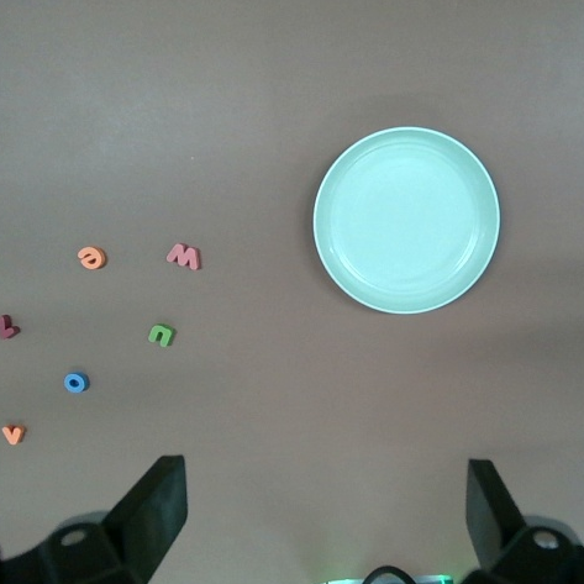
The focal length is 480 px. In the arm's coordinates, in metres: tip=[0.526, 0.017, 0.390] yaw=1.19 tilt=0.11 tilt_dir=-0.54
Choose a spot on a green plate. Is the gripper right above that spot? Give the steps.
Green plate: at (405, 219)
Going straight down, the gripper lands at: (355, 272)
Offset right in the picture ≈ 0.056 m
Offset up in the picture ≈ 0.059 m
Picture right, in the arm's axes = (cos(yaw), sin(yaw)) = (cos(1.19), sin(1.19)) = (0.372, 0.928)
Picture up, in the arm's axes = (-sin(yaw), cos(yaw)) = (-0.928, 0.372)
Move = offset right * picture right + offset up * picture up = 0.056 * (0.372, 0.928) + 0.059 * (-0.928, 0.372) = (-0.034, 0.074) m
Goal = tip + move = (0.526, 0.017) + (-0.034, 0.074) = (0.492, 0.091) m
Distance to move = sqrt((-0.034)^2 + 0.074^2) = 0.081 m
Lined up (within 0.02 m)? 0.081 >= 0.02, so no
